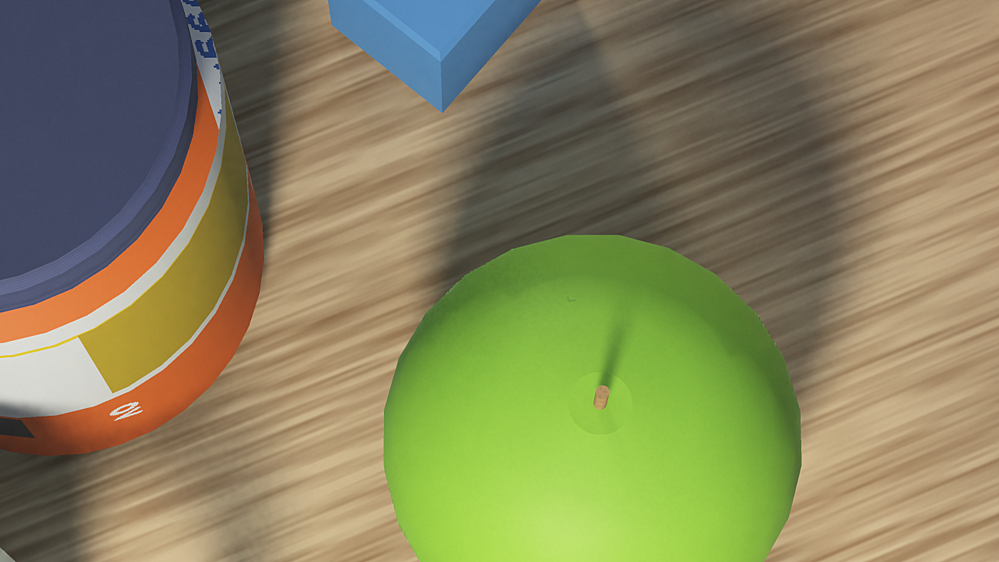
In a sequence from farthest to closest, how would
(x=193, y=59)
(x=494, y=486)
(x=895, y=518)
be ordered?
(x=895, y=518)
(x=494, y=486)
(x=193, y=59)

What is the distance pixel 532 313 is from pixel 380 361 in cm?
7.9

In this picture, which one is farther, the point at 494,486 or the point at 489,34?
the point at 489,34

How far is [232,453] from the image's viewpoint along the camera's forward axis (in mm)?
591

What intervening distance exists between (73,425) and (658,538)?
0.123m

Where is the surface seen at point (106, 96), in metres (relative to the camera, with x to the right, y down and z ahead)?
(-0.067, -0.031, 0.473)

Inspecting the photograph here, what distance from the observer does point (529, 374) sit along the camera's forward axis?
20.43 inches

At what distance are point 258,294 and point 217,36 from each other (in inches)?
2.43

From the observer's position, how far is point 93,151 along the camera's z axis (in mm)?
471

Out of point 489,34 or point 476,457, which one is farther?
point 489,34

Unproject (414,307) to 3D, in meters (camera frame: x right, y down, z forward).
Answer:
(-0.018, 0.006, 0.599)

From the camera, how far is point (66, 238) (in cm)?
46.7

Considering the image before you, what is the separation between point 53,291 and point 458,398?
8.6cm

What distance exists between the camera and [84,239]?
0.467m

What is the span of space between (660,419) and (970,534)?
0.104 m

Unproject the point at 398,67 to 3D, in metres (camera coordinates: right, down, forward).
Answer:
(-0.022, -0.046, 0.602)

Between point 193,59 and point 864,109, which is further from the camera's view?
point 864,109

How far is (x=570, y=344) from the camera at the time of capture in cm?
52.0

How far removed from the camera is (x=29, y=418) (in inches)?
21.49

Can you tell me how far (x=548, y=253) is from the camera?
538 mm

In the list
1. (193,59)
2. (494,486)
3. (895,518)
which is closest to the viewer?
(193,59)

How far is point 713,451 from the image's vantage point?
1.703 feet

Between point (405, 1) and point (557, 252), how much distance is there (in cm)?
7.2
